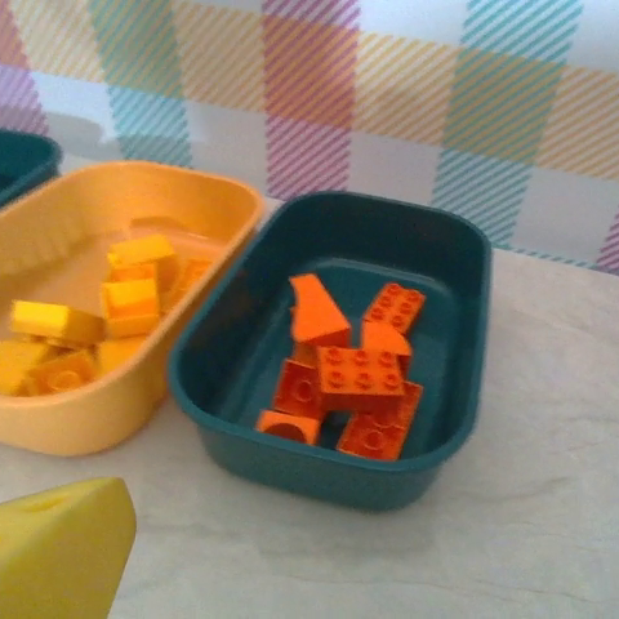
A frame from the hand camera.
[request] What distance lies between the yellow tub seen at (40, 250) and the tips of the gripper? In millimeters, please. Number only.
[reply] 381
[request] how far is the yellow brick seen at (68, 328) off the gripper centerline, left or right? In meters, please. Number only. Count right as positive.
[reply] -0.188
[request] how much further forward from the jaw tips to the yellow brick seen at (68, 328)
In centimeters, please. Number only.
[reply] 19.8
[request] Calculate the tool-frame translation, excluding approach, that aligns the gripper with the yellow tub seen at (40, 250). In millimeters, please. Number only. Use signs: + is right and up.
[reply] [-251, -51]
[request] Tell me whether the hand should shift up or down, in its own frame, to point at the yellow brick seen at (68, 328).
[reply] down
